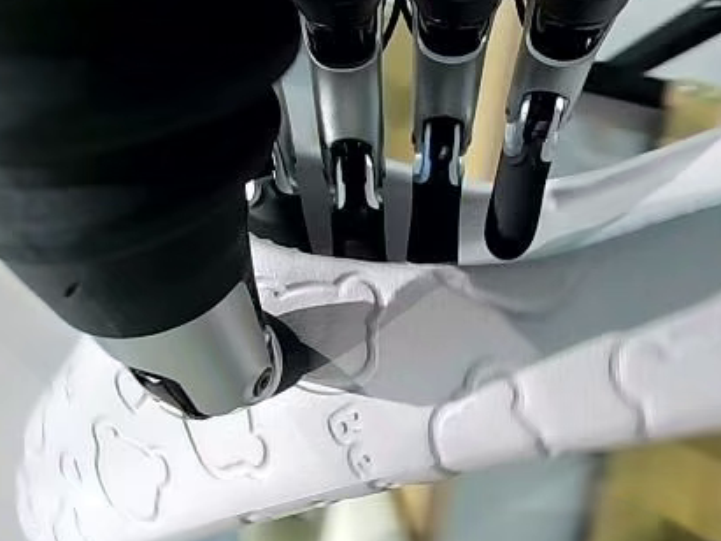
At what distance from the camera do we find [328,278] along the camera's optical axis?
0.405 ft

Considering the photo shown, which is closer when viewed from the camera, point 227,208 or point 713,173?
point 227,208

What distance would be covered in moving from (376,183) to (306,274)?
0.038 metres

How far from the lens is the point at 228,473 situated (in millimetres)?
130

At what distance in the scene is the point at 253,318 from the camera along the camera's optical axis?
0.092m

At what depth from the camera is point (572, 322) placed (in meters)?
0.111

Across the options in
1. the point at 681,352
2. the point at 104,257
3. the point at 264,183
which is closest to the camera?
the point at 104,257

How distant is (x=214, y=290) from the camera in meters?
0.078

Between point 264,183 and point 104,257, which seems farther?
point 264,183

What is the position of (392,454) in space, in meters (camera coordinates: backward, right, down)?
(-0.119, 0.007, 0.039)

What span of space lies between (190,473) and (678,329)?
4.39 inches

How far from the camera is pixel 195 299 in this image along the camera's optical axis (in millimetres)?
77

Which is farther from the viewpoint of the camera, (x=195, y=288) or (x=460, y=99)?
(x=460, y=99)

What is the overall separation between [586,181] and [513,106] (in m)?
0.026

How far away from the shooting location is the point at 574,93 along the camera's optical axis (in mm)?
126

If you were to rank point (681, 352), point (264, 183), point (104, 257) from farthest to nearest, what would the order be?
point (264, 183)
point (681, 352)
point (104, 257)

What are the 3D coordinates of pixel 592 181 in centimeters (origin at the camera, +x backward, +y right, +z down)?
(-13.3, 5.7, -2.2)

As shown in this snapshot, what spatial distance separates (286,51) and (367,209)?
0.295ft

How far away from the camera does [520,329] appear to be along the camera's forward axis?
113mm

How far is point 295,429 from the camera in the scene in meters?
0.126

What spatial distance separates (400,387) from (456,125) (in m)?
0.067

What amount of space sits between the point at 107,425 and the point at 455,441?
0.086 m

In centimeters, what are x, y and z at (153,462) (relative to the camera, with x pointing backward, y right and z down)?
(-13.7, -4.9, 4.6)
